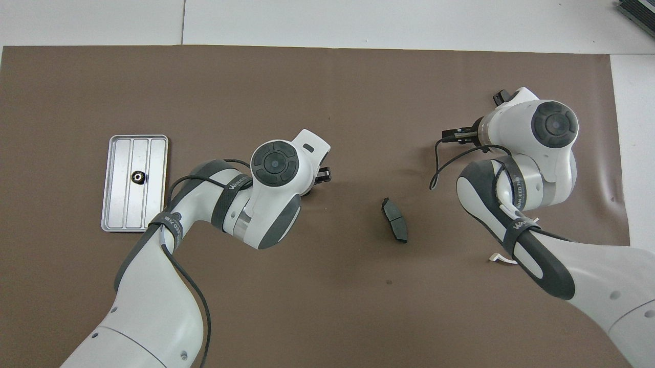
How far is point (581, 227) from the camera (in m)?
0.866
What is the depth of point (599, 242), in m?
0.863
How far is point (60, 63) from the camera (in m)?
0.927
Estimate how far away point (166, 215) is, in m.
0.493
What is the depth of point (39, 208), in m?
0.859
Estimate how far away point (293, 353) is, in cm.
82.4
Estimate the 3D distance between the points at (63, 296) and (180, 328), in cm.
64.2
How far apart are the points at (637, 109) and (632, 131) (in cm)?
6.1
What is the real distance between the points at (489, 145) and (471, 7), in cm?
52.0
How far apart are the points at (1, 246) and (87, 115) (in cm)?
37.4
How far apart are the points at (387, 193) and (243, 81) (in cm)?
47.3
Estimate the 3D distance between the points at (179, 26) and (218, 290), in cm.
69.9
